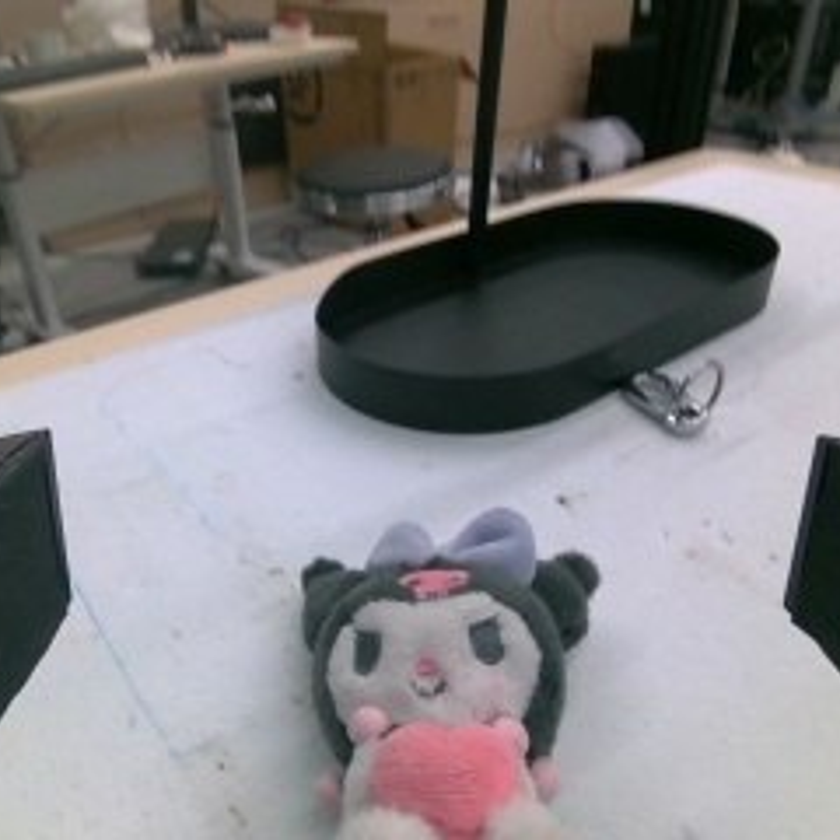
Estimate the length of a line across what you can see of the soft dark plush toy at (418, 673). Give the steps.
Actual size ≈ 6.0 cm
Opposite edges: (313, 673), (561, 673)
Size in the image = 561 - 313 = 248 px
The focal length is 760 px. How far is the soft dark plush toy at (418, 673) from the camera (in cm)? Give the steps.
Depth = focal length * actual size / size in the image = 760 * 6.0 / 248 = 18.4 cm
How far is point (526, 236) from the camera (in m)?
0.504
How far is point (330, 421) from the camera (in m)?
0.356
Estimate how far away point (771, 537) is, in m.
0.274
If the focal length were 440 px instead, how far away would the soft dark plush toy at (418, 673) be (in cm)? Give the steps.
Depth = focal length * actual size / size in the image = 440 * 6.0 / 248 = 10.6 cm
